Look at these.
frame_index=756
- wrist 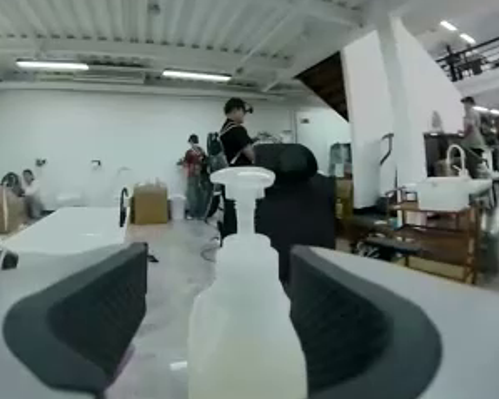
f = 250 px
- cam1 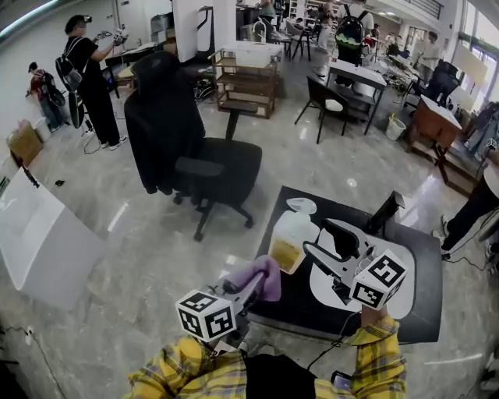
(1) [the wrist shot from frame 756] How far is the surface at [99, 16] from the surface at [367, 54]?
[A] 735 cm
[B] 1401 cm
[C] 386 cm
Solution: [C]
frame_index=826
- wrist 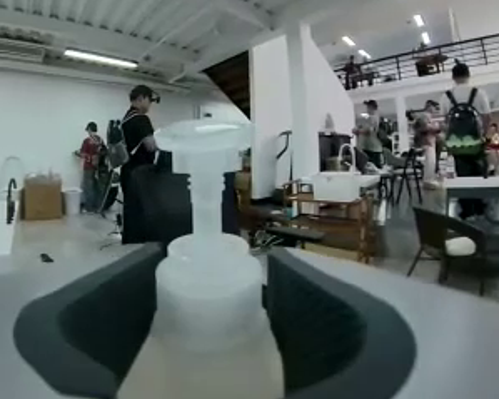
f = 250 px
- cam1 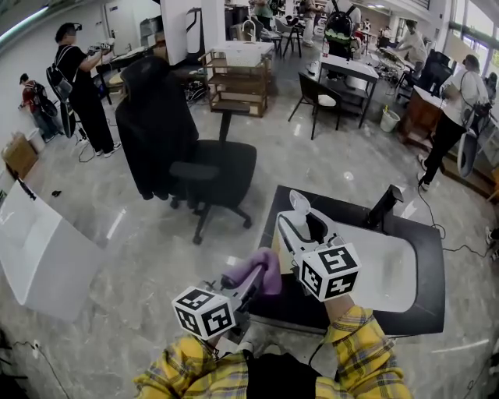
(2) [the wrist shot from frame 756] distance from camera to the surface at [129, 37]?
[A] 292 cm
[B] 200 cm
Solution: [A]
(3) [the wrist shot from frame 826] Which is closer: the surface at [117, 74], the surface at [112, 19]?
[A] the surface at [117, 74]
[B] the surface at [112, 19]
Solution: [B]
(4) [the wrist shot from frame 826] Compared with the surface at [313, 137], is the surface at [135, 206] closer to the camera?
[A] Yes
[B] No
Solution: [A]
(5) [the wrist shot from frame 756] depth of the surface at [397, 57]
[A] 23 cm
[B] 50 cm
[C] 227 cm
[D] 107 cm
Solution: [C]
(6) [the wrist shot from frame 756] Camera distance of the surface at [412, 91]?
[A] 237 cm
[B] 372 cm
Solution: [A]
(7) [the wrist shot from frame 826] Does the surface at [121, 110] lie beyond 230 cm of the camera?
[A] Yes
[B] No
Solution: [A]
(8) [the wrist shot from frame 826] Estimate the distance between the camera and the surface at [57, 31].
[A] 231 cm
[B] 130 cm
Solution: [A]
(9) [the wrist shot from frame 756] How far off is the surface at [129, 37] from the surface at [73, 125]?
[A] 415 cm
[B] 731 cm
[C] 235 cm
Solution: [C]
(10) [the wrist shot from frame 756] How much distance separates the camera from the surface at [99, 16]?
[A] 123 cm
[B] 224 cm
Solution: [B]
